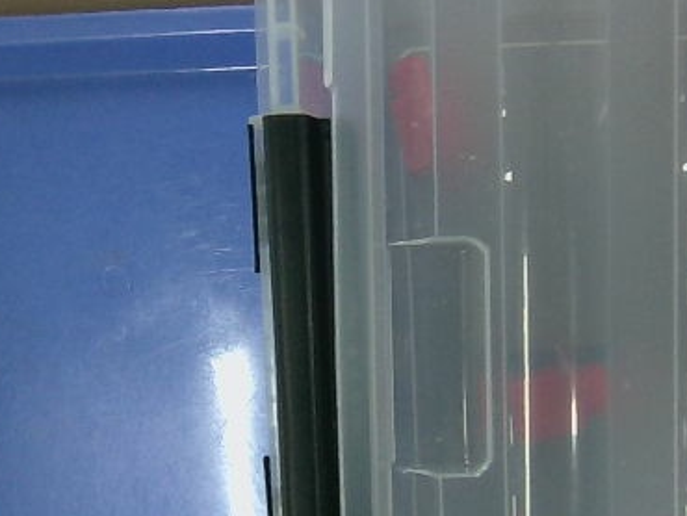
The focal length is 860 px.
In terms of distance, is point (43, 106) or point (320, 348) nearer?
point (320, 348)

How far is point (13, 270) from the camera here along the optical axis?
0.49 meters

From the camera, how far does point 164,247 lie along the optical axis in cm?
48.4

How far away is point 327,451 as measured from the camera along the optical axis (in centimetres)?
30.2

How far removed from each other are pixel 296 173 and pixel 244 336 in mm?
195

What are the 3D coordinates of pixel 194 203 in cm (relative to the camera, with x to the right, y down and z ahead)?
(-8.1, -2.9, 48.2)

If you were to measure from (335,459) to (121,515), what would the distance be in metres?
0.23

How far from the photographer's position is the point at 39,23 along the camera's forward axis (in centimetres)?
46.8

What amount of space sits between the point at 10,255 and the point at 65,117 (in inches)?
3.21

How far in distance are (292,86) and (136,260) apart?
0.21 meters

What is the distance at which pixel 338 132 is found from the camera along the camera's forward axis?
302 mm

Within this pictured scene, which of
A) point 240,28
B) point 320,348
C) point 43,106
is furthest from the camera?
point 43,106

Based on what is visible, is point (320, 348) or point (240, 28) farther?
point (240, 28)

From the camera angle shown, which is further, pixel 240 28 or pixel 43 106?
pixel 43 106

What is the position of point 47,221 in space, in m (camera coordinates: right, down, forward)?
(-0.161, -0.019, 0.490)

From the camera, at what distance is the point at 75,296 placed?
489mm

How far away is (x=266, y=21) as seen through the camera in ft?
1.01

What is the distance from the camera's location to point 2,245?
1.617 feet

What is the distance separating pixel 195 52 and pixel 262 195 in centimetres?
19.1

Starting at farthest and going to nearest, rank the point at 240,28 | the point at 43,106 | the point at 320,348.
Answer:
the point at 43,106 > the point at 240,28 > the point at 320,348

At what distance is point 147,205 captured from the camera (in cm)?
48.5

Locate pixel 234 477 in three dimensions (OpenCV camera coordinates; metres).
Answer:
(-0.060, 0.122, 0.479)

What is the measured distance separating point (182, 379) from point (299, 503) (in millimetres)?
197
